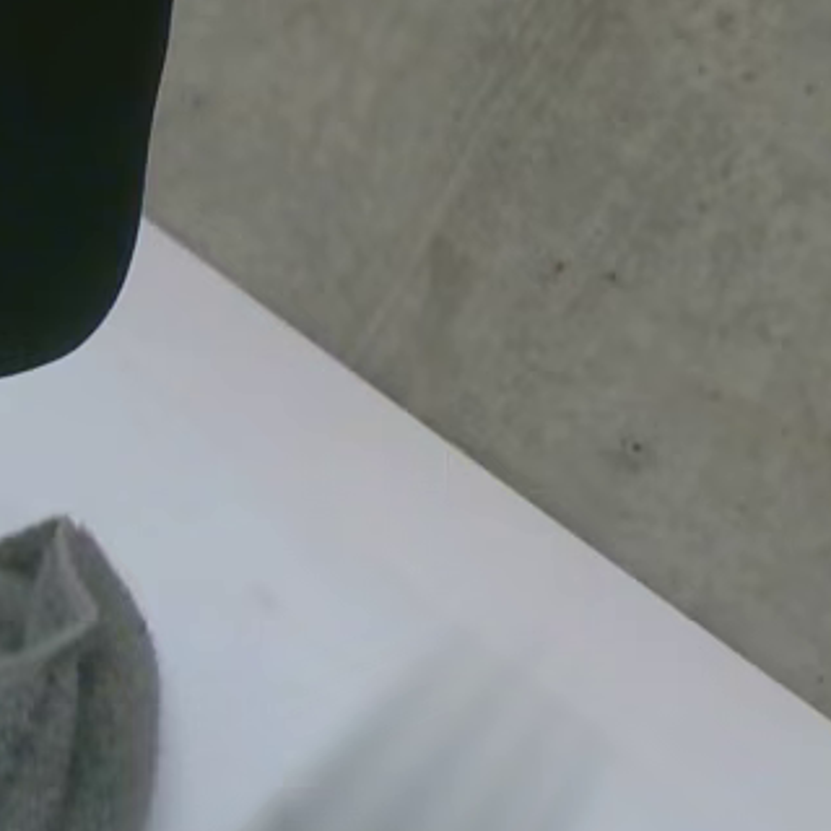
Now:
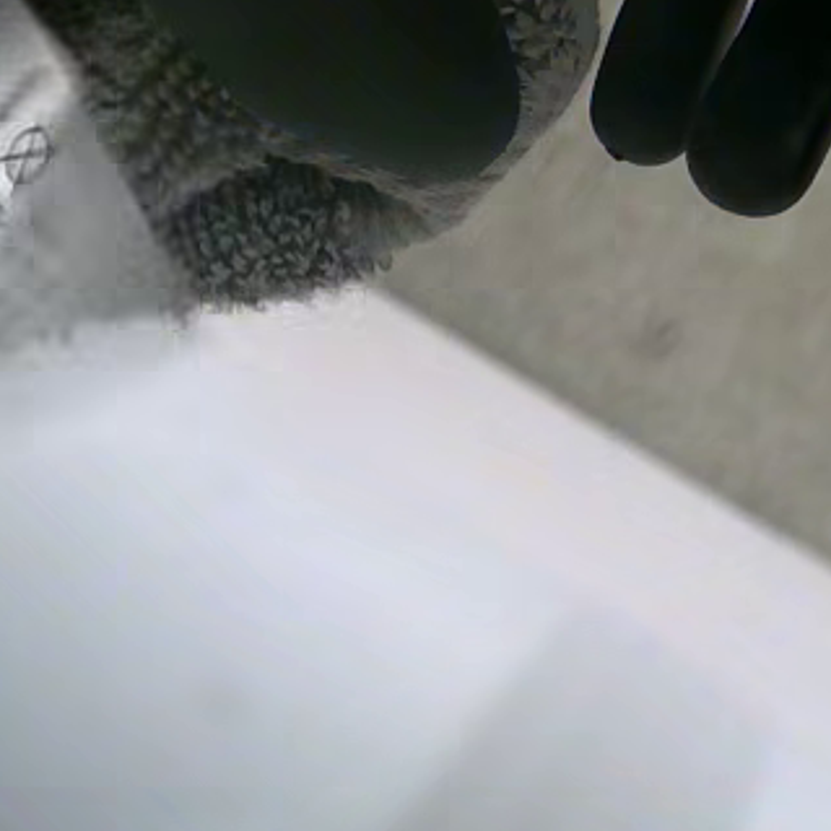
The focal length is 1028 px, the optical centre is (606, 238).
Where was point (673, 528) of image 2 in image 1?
[635, 637]
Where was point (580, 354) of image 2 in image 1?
[557, 461]
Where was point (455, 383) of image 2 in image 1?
[443, 485]
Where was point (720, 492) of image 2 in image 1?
[676, 600]
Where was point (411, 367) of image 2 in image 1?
[404, 468]
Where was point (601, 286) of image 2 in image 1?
[583, 402]
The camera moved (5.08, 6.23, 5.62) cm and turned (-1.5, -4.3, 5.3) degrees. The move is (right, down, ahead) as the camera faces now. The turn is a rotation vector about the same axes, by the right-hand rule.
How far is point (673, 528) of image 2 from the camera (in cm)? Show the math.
Same point in image 1: (635, 637)
Lens distortion: small
Without the rotation = (635, 637) rotated by (1.5, 4.3, -5.3) degrees = (747, 601)
Disparity in x = 747 − 673 = 74 px
Pixels from centre = 747 − 606 = 141 px
Depth = (focal length × move right − pixels from centre × move ahead) ÷ disparity = (1028 × 5.08 − 141 × 5.62) ÷ 74 = (5222.24 − 792.42) ÷ 74 = 4429.82 ÷ 74 = 59.9 cm
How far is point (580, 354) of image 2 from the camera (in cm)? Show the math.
Same point in image 1: (557, 461)
Lens distortion: small
Without the rotation = (557, 461) rotated by (1.5, 4.3, -5.3) degrees = (654, 433)
Disparity in y = 433 − 354 = 79 px
Pixels from centre = 433 − 238 = 195 px
Depth = (focal length × move down − pixels from centre × move ahead) ÷ disparity = (1028 × 6.23 − 195 × 5.62) ÷ 79 = (6404.44 − 1095.9) ÷ 79 = 5308.54 ÷ 79 = 67.2 cm
